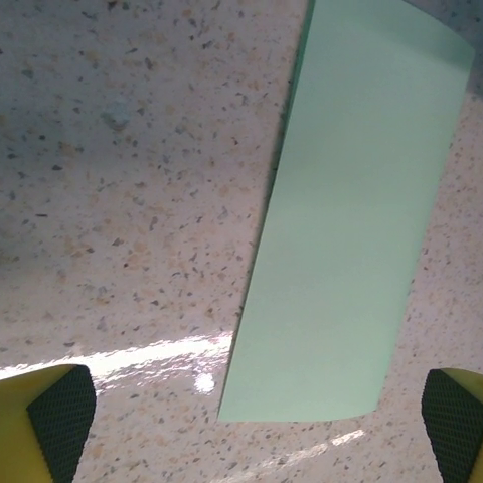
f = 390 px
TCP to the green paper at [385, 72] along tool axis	5.0 in.
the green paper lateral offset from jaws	Right 2.3 in.
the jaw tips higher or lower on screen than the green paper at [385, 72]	Lower.
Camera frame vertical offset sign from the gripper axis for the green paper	Up.
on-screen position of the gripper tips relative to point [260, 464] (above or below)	Above.
